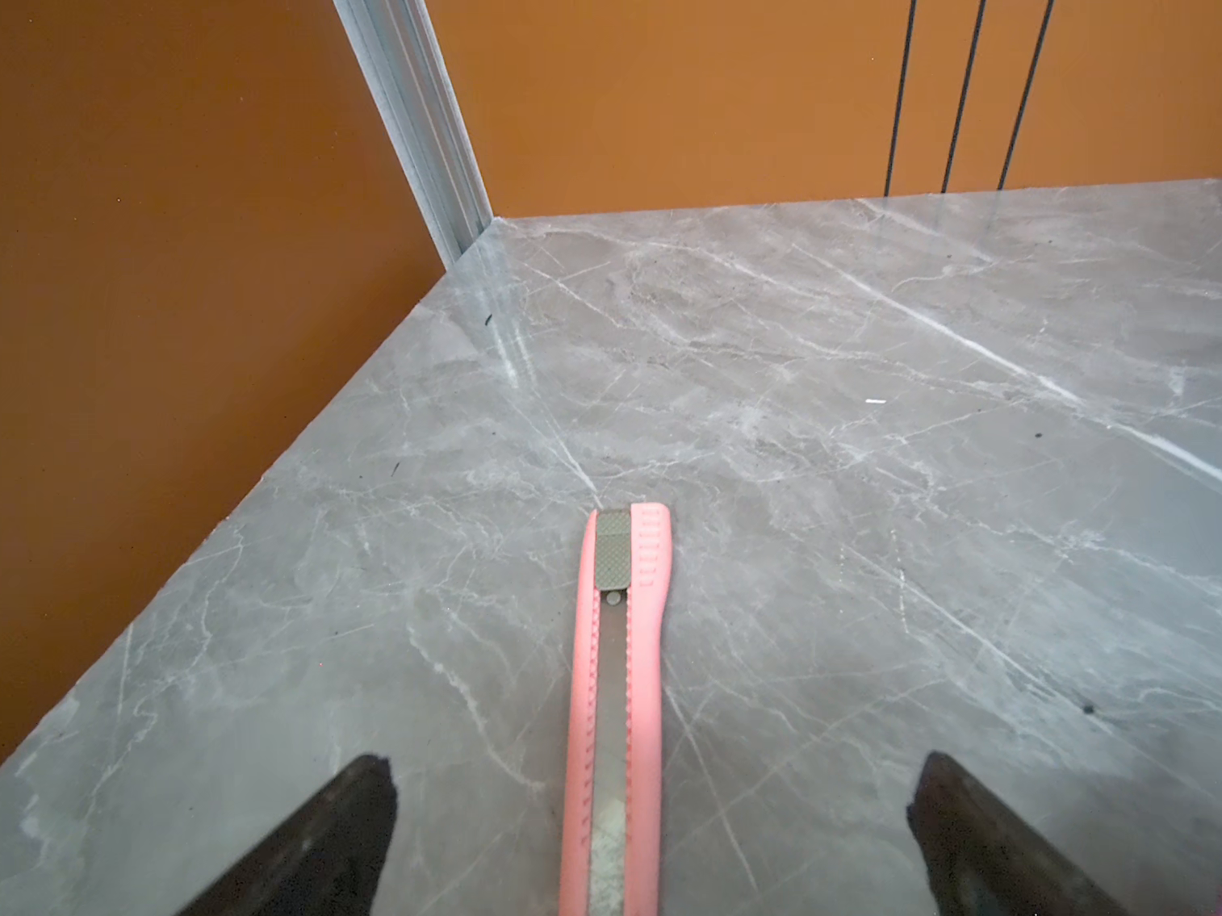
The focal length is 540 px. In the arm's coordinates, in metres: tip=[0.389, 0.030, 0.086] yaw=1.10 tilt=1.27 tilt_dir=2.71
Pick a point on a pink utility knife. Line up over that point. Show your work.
Pink utility knife: at (611, 838)
Spot straight below the gripper: (686, 891)
Gap right in the picture ≈ -0.020 m
Gap up in the picture ≈ 0.011 m
Picture right, in the arm's axes = (cos(yaw), sin(yaw)) = (cos(1.10), sin(1.10)) = (0.454, 0.891)
Picture up, in the arm's axes = (-sin(yaw), cos(yaw)) = (-0.891, 0.454)
Move = gap right × picture right + gap up × picture up = -0.020 × (0.454, 0.891) + 0.011 × (-0.891, 0.454) = (-0.019, -0.013) m
Target = tip + move = (0.389, 0.030) + (-0.019, -0.013) = (0.370, 0.017) m
Length of the move = √((-0.019)² + (-0.013)²) = 0.023 m
Lined up before the move (within 0.02 m)? 0.023 ≥ 0.02, so no
